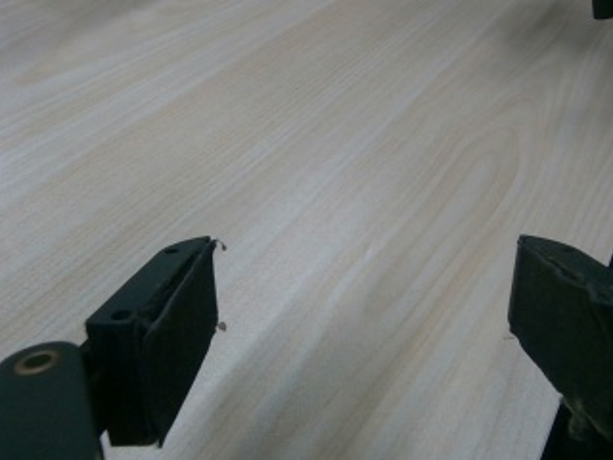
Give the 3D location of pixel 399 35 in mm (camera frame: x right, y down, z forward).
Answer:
(54, -112, 235)

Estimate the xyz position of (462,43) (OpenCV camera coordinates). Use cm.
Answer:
(9.3, -11.1, 24.0)

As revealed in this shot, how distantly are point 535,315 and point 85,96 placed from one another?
186 mm

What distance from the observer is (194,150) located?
168mm

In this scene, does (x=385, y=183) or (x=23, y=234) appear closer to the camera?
(x=23, y=234)

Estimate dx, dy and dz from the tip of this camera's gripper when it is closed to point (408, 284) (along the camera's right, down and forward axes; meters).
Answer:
(0.019, 0.012, 0.030)

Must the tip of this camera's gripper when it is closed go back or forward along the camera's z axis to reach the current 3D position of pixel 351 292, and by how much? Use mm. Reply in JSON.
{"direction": "forward", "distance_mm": 26}

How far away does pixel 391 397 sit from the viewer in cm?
11.9

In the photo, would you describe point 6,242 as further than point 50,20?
No

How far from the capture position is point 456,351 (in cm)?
13.0

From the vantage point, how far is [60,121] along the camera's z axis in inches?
6.68

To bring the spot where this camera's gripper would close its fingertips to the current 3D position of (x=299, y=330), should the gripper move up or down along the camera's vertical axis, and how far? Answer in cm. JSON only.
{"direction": "down", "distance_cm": 2.5}

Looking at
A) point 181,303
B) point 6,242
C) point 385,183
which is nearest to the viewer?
point 181,303

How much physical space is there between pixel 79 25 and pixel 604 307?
0.796 ft

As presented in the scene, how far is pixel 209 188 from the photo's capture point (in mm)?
157

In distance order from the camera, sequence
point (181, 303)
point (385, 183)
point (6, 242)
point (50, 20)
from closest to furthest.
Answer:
point (181, 303) < point (6, 242) < point (385, 183) < point (50, 20)

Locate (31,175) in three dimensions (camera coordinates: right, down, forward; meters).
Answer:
(-0.098, -0.020, 0.153)

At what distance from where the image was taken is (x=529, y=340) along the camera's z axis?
0.283 ft

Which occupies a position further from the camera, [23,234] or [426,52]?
[426,52]

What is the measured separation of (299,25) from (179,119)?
98 mm

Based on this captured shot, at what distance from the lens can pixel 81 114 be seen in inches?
6.84

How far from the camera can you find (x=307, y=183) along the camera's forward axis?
164 millimetres

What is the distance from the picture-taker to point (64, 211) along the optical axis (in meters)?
0.145

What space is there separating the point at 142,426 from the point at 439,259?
0.377 feet

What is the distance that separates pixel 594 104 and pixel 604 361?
213 millimetres

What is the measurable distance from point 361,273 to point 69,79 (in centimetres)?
15.2

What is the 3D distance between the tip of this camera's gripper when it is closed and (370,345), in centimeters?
3.4
